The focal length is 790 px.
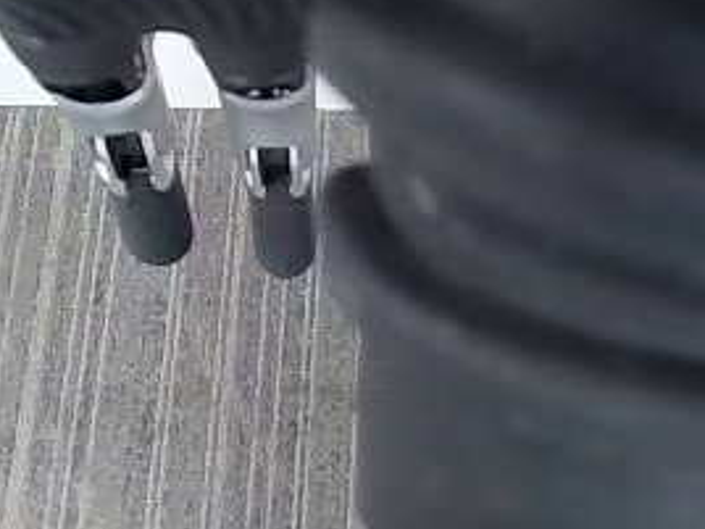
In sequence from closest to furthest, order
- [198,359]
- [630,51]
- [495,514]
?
[630,51]
[495,514]
[198,359]

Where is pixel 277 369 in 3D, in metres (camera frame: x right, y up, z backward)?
(-0.052, -0.075, -0.584)

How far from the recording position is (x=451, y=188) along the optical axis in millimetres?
68

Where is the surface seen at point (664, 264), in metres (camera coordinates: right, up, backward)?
(0.026, 0.000, -0.064)

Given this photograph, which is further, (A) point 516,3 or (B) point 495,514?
(B) point 495,514

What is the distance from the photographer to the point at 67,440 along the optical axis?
58.0 cm

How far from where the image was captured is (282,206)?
0.573 ft

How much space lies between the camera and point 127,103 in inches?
5.49

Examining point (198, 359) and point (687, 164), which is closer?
point (687, 164)

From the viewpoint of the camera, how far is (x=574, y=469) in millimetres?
76

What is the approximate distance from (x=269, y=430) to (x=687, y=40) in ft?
1.771

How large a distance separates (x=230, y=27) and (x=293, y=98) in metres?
0.038

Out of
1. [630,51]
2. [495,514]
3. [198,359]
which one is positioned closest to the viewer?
[630,51]

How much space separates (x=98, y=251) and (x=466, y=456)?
0.579 metres

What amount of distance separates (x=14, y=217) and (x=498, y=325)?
0.622 meters

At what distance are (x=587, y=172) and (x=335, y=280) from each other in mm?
33

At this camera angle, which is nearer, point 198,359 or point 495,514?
point 495,514

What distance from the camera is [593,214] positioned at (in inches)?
2.46

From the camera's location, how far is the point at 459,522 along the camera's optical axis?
0.255 feet

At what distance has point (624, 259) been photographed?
0.211ft

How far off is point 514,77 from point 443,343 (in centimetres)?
2.6

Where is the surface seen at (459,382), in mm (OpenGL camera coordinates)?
(10, -11, -75)

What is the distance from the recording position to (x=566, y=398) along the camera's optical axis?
0.232 feet
